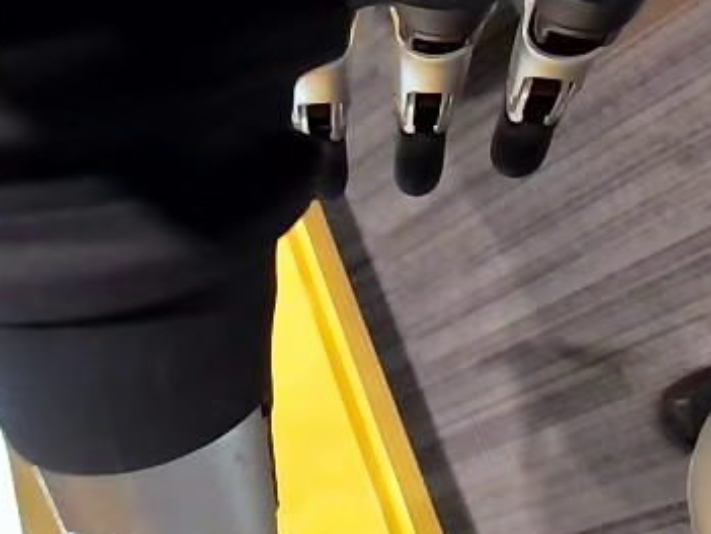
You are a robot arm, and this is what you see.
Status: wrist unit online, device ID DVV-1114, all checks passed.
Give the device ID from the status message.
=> DVV-1114
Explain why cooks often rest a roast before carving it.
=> Resting lets the juices settle, so less liquid runs out when the meat is cut.
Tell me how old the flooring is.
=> The photo doesn't show how old the flooring is.
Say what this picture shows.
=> A robotic hand with black-tipped fingers hangs near a yellow surface with a raised edge, above a streaked grey floor.
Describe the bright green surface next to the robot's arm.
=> It's yellow, not green.
Depth comparison between the grey floor @ [667, 183] and the spot at [412, 207]: which is farther?
=> spot at [412, 207]
